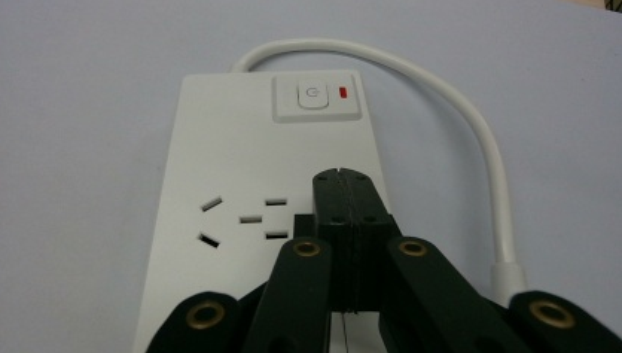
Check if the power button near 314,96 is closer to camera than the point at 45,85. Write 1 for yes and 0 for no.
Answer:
1
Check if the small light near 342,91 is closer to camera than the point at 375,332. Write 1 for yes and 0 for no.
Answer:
0
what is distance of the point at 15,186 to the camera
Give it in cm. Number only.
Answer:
14.8
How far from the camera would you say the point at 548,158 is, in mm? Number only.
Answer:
166
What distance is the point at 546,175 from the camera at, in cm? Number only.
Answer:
16.1
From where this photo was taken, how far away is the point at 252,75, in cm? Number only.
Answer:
15.5
